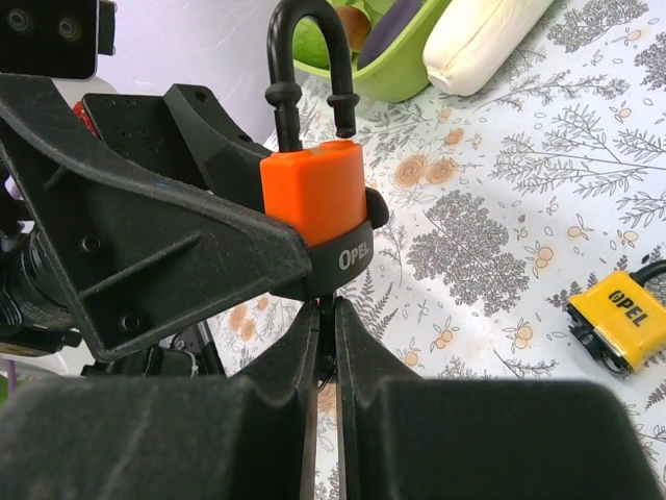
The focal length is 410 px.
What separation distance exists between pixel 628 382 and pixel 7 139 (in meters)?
0.31

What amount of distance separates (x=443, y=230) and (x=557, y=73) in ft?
0.54

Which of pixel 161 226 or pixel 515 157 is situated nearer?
pixel 161 226

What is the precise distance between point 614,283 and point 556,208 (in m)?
0.09

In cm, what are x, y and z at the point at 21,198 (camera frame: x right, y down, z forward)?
(-15.4, -2.8, 20.0)

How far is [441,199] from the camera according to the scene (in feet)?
1.26

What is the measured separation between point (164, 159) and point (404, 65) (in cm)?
32.2

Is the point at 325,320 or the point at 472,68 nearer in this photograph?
the point at 325,320

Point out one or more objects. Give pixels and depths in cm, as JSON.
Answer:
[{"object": "padlock", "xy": [312, 193], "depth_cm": 11.4}, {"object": "key", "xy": [325, 310], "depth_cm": 13.0}]

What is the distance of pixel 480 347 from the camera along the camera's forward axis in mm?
301

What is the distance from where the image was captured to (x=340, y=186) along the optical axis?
4.73 inches

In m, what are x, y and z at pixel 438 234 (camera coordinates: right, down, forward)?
(0.095, -0.018, 0.371)

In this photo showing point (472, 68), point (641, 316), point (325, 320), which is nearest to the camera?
point (325, 320)

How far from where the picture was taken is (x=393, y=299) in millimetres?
378

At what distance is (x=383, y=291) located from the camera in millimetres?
391

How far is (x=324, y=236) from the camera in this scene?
0.12m

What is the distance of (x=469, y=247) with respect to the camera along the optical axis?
1.122 feet

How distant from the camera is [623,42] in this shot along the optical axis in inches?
12.46
